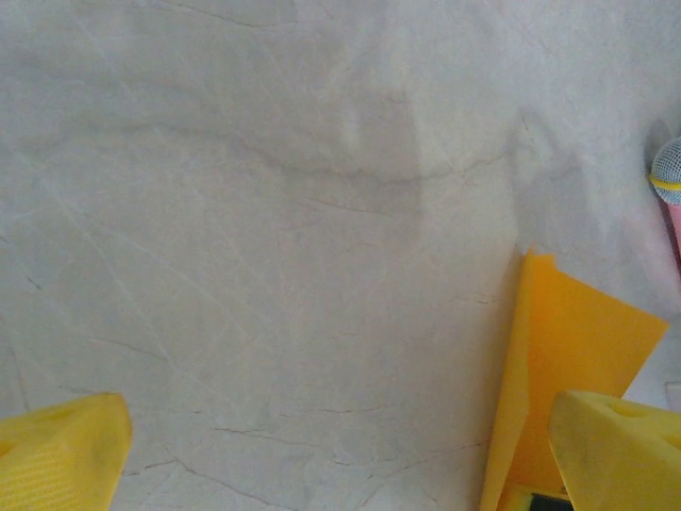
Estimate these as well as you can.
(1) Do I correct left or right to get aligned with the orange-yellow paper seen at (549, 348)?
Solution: Right
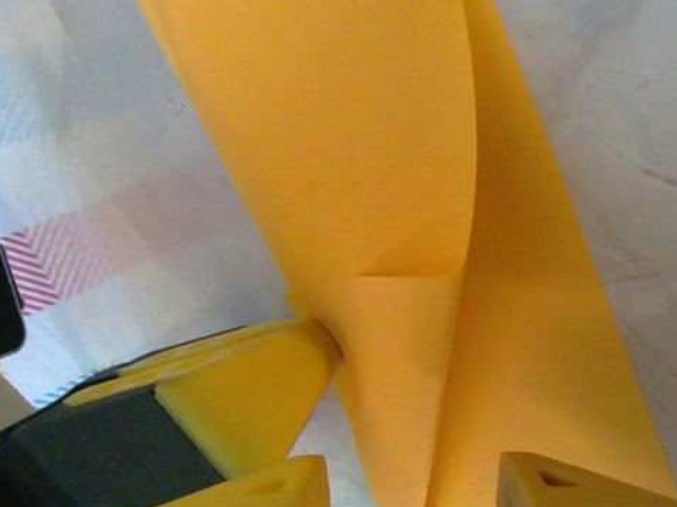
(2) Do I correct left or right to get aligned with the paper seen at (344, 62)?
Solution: Left
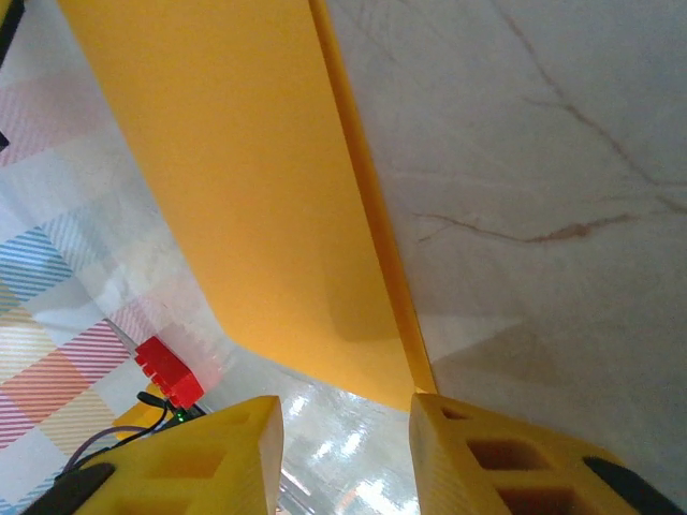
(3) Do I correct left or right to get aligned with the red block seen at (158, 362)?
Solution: Left
